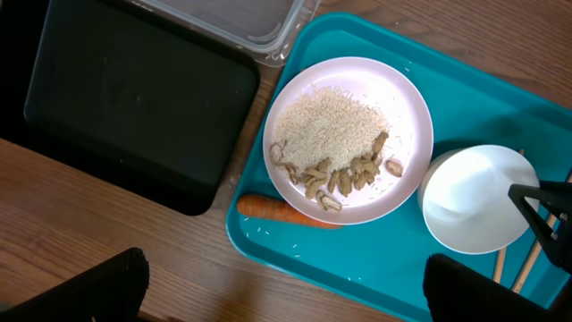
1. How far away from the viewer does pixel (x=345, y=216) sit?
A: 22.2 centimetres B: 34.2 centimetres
B: 34.2 centimetres
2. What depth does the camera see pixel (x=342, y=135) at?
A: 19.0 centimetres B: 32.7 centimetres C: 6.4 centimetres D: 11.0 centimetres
B: 32.7 centimetres
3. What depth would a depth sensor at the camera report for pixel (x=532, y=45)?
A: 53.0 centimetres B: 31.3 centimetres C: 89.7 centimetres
B: 31.3 centimetres
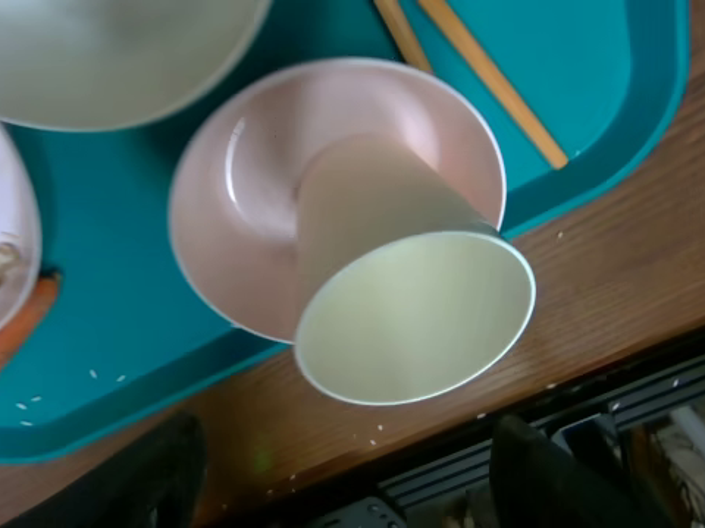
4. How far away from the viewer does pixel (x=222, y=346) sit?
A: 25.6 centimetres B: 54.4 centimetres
A: 25.6 centimetres
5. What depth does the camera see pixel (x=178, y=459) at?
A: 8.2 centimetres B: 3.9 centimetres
A: 8.2 centimetres
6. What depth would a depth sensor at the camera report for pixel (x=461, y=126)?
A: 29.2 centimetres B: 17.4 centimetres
B: 17.4 centimetres
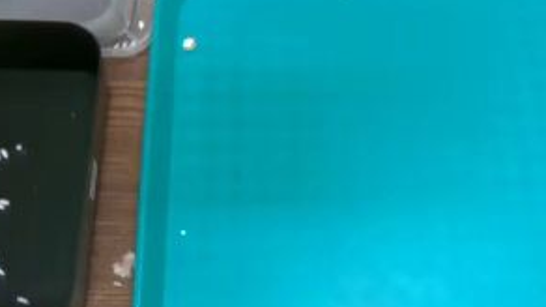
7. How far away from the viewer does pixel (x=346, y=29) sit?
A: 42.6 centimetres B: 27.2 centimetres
A: 42.6 centimetres
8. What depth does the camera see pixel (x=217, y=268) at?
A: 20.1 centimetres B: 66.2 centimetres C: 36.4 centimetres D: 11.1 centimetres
C: 36.4 centimetres
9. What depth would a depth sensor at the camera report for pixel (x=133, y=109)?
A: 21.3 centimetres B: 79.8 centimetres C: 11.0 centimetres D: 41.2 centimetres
D: 41.2 centimetres
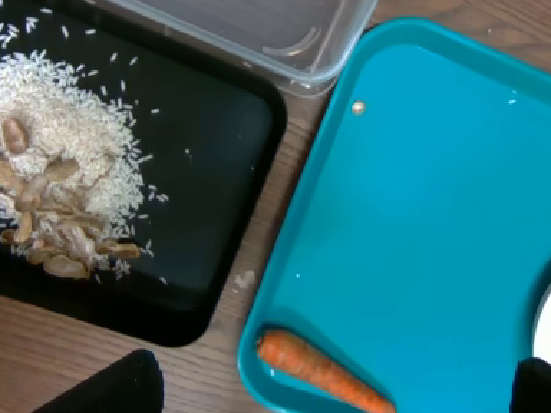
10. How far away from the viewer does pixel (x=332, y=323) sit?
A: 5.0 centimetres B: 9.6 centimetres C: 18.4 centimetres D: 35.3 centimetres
D: 35.3 centimetres
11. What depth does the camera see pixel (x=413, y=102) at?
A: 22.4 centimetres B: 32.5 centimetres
B: 32.5 centimetres
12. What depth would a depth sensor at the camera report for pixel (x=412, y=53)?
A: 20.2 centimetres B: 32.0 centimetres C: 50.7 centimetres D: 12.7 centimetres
B: 32.0 centimetres
